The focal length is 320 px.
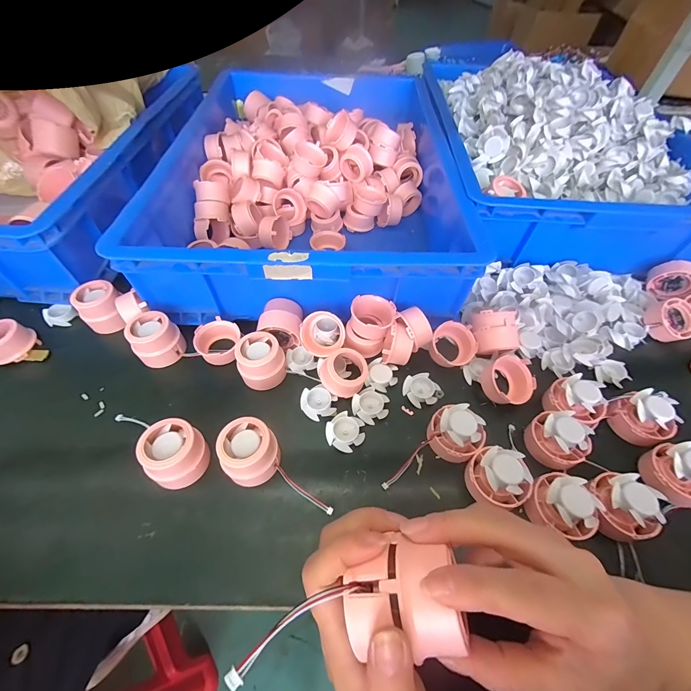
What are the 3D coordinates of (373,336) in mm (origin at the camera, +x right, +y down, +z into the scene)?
(33, -11, 387)

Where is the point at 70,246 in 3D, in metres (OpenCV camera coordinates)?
(-0.341, -0.123, 0.400)

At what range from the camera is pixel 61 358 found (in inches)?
15.70

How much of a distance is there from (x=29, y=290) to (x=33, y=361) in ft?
0.339

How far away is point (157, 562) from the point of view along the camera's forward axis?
0.278 m

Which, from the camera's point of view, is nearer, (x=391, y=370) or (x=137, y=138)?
(x=391, y=370)

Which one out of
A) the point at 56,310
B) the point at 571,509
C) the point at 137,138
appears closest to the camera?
the point at 571,509

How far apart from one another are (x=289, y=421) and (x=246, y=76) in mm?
709

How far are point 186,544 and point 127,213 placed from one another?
0.350 meters

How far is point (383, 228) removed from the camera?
1.831 feet

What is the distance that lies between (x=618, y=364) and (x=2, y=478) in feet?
2.217

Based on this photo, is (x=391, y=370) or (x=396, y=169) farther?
(x=396, y=169)

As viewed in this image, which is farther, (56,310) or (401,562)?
(56,310)

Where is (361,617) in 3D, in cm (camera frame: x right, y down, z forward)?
(0.8, 12.7, 15.0)

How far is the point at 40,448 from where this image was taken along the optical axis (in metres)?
0.334

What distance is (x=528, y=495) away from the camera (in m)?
0.290

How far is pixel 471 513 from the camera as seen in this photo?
0.172 meters

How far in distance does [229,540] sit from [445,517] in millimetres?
214

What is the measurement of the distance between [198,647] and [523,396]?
0.910 metres

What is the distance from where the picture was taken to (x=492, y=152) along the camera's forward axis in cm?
47.1

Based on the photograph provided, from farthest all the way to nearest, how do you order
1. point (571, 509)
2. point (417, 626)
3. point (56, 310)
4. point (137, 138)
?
point (137, 138) > point (56, 310) > point (571, 509) > point (417, 626)

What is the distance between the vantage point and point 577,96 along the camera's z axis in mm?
489

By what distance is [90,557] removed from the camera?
0.922ft
